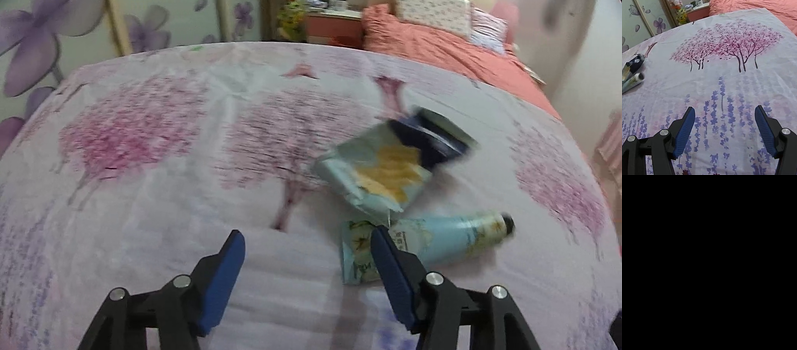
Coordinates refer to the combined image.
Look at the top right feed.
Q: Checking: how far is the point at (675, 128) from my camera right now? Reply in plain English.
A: The camera is 8.9 cm from the point at (675, 128).
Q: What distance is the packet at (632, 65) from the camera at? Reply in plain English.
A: About 27.7 cm.
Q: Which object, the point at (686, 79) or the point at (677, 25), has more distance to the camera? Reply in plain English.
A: Looks like the point at (677, 25).
